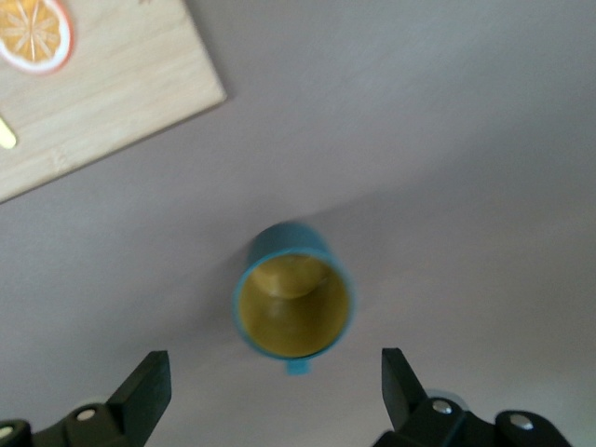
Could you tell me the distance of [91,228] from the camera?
31.2 centimetres

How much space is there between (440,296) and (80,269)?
33.5 centimetres

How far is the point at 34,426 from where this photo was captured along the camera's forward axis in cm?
35.1

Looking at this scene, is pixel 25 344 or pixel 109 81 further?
pixel 25 344

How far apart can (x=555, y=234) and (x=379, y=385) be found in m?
0.227

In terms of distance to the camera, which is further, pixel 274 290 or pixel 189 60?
pixel 274 290

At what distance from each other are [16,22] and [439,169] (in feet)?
1.137

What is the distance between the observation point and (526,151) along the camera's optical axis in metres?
0.323

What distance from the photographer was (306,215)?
32.3 centimetres

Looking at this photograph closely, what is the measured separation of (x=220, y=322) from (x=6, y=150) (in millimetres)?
222

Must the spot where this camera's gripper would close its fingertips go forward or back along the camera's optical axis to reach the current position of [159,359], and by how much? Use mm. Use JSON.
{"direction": "back", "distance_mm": 24}

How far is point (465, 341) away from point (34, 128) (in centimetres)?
42.5

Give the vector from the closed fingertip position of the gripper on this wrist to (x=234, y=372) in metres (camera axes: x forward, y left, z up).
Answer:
(0.188, 0.054, -0.084)

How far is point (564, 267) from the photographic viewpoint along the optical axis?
1.151ft

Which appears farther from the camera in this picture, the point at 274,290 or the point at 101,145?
the point at 274,290

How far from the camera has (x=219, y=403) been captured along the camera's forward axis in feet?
1.177

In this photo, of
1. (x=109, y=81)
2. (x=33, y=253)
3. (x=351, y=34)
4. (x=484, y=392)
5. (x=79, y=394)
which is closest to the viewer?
(x=109, y=81)

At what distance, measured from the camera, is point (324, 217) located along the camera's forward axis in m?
0.324

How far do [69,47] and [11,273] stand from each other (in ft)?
0.659

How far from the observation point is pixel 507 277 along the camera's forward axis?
34.9cm

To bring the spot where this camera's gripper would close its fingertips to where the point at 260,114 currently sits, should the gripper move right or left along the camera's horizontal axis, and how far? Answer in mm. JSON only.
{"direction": "left", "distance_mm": 23}

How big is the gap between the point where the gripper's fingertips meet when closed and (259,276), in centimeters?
17.0

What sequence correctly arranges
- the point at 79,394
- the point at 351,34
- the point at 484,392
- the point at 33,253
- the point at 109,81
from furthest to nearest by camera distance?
the point at 484,392 > the point at 79,394 > the point at 33,253 > the point at 351,34 > the point at 109,81

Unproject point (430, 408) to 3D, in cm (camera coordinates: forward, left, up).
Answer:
(10.4, -3.8, -5.3)

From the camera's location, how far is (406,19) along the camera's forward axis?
0.293 meters

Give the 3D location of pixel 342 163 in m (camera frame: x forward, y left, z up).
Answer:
(0.315, -0.037, 0.054)

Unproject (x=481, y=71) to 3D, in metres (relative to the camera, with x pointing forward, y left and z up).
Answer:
(0.306, -0.155, 0.132)
